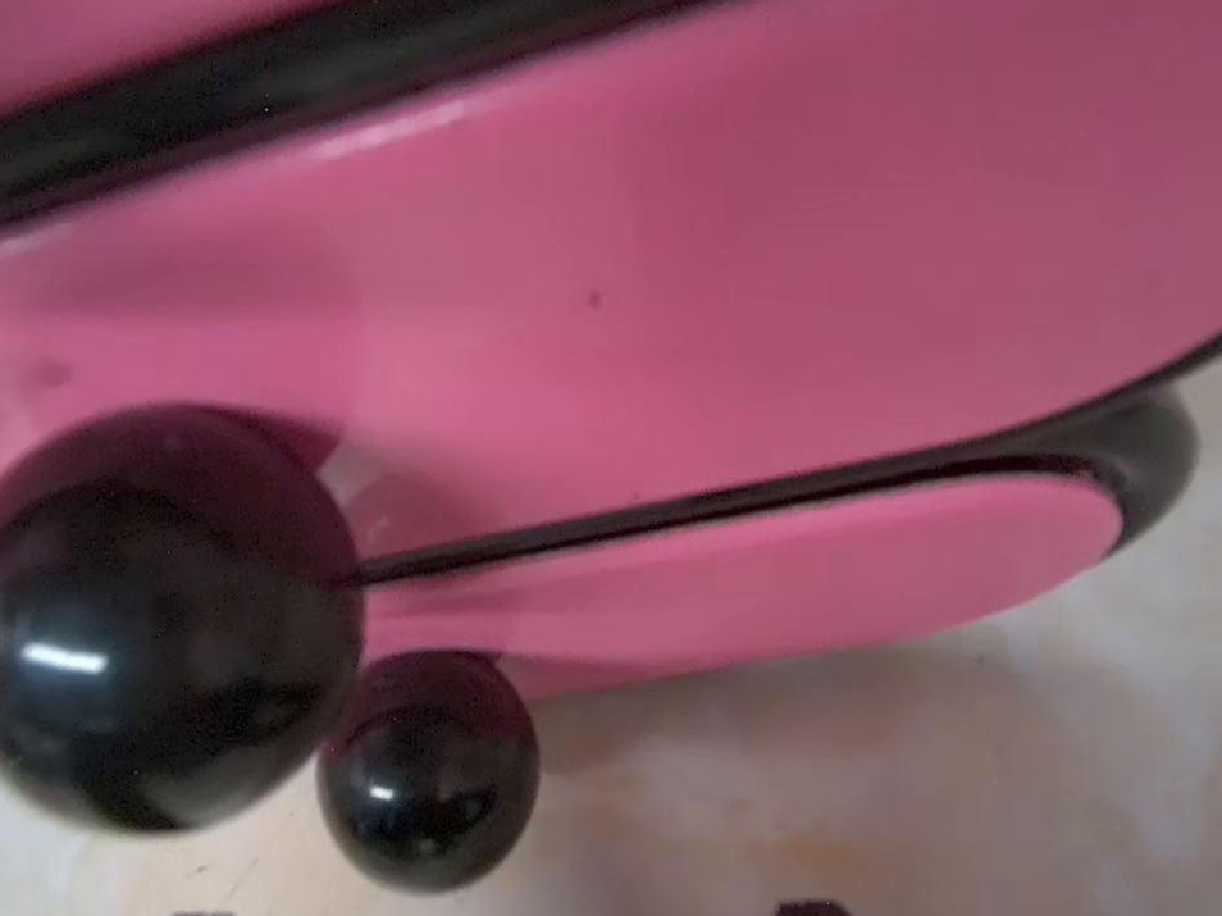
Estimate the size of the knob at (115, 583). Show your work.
Physical size ≈ 3.0 cm
Endpoints: (7, 475), (299, 767)
Apparent size = √((299 − 7)² + (767 − 475)²) = 413 px
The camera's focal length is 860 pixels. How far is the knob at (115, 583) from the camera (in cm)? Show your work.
Depth = focal length × physical size / apparent size = 860 × 3.0 / 413 = 6.2 cm
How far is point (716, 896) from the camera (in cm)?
13.5
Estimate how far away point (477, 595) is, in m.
0.102
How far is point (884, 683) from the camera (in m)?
0.140
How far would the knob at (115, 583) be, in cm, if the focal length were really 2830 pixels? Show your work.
Depth = focal length × physical size / apparent size = 2830 × 3.0 / 413 = 20.6 cm
